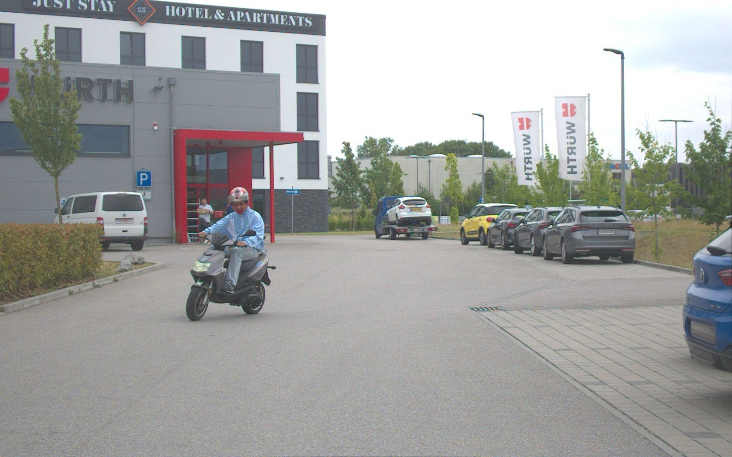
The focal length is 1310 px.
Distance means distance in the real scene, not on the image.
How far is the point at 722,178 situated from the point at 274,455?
120 ft

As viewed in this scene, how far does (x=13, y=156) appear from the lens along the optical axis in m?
46.8

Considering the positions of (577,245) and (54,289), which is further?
(577,245)

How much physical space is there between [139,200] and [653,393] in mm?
34492

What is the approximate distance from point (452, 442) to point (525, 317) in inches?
362

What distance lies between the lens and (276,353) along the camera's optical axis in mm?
13028

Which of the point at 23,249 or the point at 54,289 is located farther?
the point at 54,289

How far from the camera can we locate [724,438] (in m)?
8.55

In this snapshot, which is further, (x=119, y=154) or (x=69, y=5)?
(x=69, y=5)

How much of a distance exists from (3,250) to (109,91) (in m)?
31.5

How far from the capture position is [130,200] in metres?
43.3

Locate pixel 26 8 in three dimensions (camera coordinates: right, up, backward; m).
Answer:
(-19.89, 12.64, -77.09)

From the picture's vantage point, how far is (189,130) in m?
50.0

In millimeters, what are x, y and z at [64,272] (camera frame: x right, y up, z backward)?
(-4931, -795, -21554)

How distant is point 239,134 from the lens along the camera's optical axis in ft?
166

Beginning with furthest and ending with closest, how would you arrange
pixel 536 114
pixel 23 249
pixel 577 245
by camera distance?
pixel 536 114
pixel 577 245
pixel 23 249

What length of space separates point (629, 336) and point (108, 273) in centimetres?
1435

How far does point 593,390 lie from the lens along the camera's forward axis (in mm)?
10845

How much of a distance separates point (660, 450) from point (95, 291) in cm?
1559

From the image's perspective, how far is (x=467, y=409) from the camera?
31.5 ft

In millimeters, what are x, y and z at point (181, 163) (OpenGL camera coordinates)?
(-6992, 2307, -50090)

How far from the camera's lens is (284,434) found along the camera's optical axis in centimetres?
849

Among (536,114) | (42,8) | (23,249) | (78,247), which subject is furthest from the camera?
(42,8)
